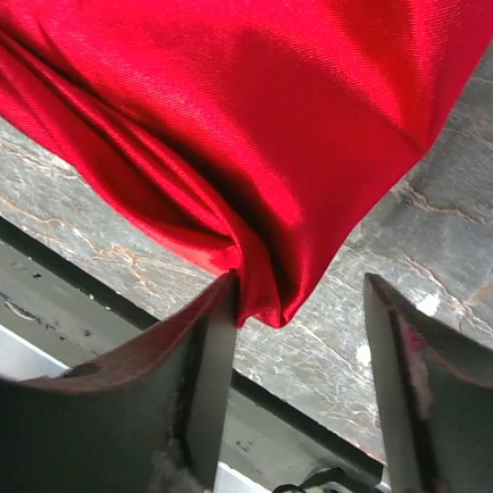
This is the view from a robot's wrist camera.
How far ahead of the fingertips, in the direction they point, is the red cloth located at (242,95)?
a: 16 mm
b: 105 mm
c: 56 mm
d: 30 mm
d
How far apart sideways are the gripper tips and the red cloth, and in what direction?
16 mm left
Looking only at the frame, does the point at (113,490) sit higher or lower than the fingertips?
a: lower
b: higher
a
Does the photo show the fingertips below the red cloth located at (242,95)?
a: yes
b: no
a
